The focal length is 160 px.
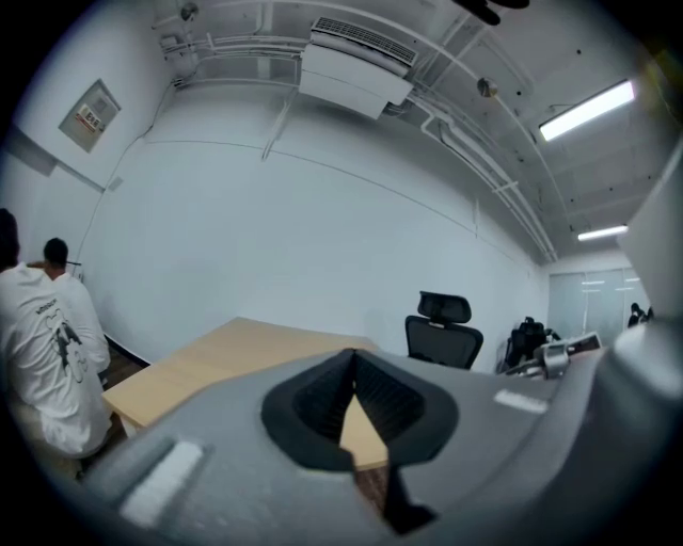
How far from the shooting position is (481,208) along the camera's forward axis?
6.773 feet

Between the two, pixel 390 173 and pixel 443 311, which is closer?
pixel 443 311

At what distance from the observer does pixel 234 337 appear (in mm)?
667

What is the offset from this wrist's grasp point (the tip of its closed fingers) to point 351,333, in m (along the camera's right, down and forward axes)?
(0.048, 0.446, 1.147)

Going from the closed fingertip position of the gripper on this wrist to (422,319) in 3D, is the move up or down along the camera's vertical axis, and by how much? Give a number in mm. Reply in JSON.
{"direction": "down", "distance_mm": 258}

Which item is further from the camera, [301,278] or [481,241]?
[481,241]

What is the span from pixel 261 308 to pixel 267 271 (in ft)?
0.89

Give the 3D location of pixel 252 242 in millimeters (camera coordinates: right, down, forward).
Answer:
(-682, -217, 1087)

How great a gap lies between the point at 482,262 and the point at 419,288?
135.1 centimetres

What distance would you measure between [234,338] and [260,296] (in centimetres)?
44.4

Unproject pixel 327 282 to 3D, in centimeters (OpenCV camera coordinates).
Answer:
(-13.6, 7.9, 123.7)

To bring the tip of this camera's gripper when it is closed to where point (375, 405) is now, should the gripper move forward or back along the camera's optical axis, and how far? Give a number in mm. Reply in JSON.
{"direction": "back", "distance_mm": 31}

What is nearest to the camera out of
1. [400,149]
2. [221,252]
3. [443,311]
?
[443,311]

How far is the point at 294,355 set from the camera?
676 millimetres

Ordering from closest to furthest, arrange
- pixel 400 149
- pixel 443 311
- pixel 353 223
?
pixel 443 311 → pixel 353 223 → pixel 400 149

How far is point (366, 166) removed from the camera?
4.867 feet

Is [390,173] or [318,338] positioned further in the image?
[390,173]

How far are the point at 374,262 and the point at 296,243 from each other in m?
0.67

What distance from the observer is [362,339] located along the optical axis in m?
1.22

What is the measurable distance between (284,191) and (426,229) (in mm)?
1470

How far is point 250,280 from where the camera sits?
1058mm

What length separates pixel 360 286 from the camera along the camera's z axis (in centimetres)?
132.0

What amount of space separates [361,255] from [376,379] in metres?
1.30

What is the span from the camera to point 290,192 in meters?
1.22

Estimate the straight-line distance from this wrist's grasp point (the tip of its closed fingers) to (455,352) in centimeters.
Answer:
107.6

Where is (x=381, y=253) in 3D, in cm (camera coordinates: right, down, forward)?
(33.0, -16.7, 141.9)

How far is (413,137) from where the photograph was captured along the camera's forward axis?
5.804ft
